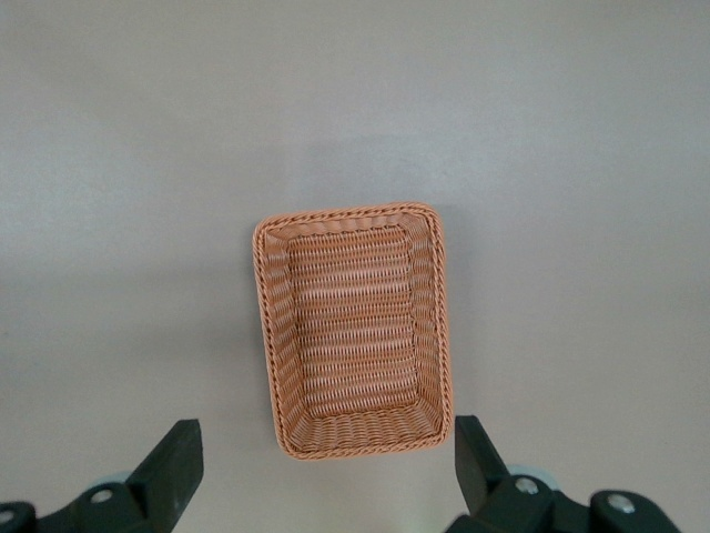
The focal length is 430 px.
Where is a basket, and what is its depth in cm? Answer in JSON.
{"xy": [351, 288], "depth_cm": 62.2}
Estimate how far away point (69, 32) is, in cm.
56.9
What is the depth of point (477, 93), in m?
0.587
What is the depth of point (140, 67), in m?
0.577
